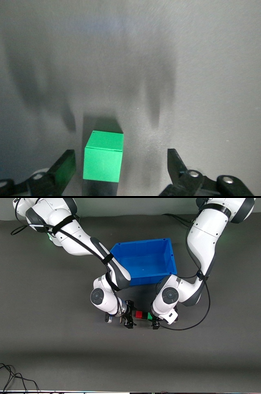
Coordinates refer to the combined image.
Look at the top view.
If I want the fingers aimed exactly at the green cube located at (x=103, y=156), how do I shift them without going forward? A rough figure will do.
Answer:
15 millimeters left, then 14 millimeters up
